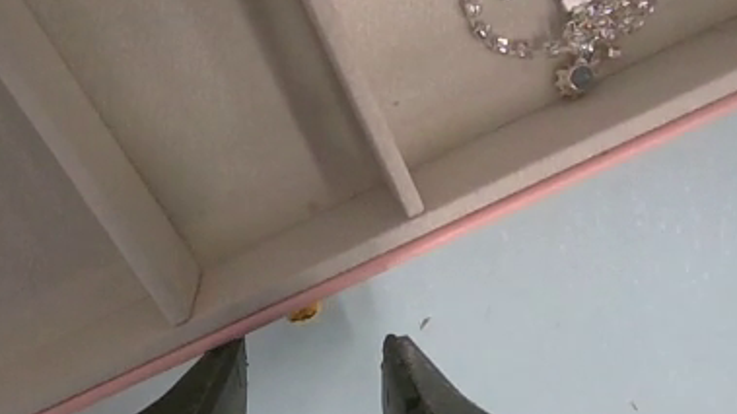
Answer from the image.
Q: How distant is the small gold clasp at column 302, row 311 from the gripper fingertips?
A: The small gold clasp at column 302, row 311 is 10 mm away.
